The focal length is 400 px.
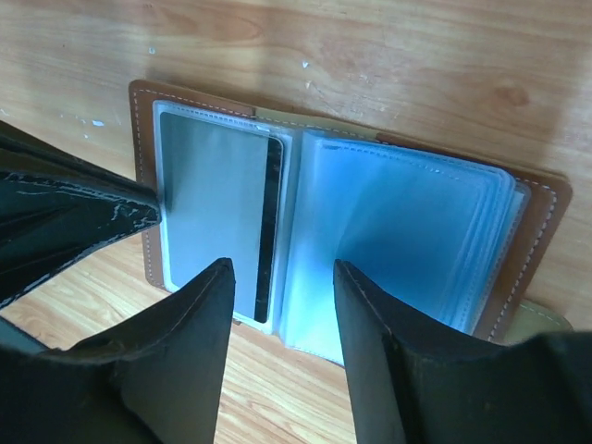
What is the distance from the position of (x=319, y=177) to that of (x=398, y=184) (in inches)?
1.05

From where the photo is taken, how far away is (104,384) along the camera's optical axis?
0.05 metres

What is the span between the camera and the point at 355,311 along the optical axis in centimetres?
11.2

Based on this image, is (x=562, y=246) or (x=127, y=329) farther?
(x=562, y=246)

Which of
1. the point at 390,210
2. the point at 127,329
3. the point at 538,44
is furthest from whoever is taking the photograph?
the point at 390,210

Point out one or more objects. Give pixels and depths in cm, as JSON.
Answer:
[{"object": "card holder", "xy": [538, 217], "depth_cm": 11.6}, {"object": "credit card", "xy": [210, 203], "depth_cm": 16.4}]

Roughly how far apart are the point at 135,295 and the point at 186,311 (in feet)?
0.53

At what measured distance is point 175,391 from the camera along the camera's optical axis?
2.94 inches

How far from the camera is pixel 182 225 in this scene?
6.91 inches

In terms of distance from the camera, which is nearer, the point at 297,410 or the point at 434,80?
the point at 434,80

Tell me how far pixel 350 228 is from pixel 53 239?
4.29 inches

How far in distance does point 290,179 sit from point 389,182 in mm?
36

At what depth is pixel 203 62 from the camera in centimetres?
15.0

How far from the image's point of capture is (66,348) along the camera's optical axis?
310 mm

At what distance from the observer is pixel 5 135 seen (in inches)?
4.84

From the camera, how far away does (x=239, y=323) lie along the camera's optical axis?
0.651ft

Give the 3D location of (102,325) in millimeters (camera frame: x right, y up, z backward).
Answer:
(-133, -71, -268)

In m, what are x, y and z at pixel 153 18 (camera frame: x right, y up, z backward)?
(-0.056, 0.080, -0.153)
